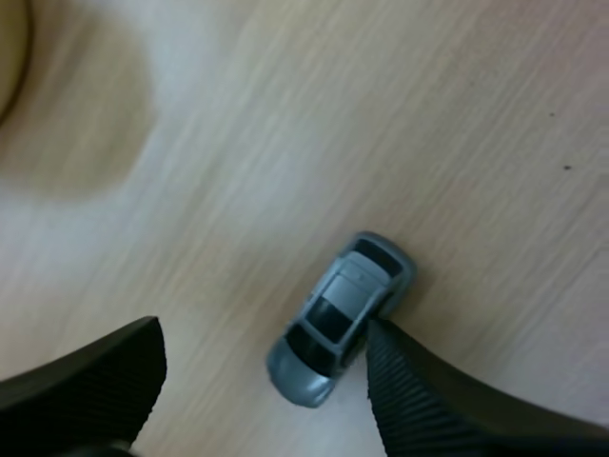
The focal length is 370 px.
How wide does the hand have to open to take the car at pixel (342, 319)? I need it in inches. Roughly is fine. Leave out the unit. 1
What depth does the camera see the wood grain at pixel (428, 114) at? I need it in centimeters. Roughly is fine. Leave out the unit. 13
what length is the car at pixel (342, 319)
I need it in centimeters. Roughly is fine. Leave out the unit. 6
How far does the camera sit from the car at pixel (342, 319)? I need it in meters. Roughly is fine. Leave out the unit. 0.11
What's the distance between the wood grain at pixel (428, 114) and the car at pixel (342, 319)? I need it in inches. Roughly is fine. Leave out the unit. 3
